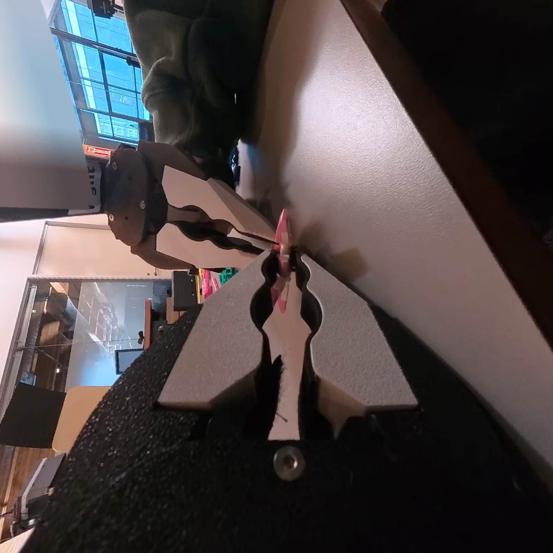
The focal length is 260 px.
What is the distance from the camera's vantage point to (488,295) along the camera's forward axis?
0.217 feet

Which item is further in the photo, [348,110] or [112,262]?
[112,262]

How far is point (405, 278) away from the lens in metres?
0.090

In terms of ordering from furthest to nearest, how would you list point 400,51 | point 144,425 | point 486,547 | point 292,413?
point 292,413 > point 400,51 > point 144,425 > point 486,547

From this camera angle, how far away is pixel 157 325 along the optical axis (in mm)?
1811

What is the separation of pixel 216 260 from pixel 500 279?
15.8cm

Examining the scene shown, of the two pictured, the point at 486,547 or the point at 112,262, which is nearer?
the point at 486,547

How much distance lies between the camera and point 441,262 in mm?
78

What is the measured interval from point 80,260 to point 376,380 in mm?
4944

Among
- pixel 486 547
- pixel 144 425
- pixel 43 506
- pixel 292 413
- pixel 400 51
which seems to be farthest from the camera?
pixel 43 506

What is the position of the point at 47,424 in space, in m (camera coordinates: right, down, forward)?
(-1.122, 0.732, 1.327)

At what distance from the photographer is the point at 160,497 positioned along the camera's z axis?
45 millimetres

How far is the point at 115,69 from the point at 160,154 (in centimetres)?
693.9

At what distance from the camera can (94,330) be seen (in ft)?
12.163

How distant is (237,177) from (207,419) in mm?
287

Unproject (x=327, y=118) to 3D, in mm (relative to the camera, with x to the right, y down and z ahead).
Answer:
(27, -83, 139)

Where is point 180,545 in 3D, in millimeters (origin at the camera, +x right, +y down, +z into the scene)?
(-15, 41, 40)

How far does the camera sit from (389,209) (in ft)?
0.320

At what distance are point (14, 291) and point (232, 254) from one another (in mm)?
4734

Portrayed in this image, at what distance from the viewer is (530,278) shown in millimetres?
61

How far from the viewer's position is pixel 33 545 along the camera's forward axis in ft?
0.144

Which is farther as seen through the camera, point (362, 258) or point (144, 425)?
point (362, 258)

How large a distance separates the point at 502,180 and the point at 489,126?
3.3cm
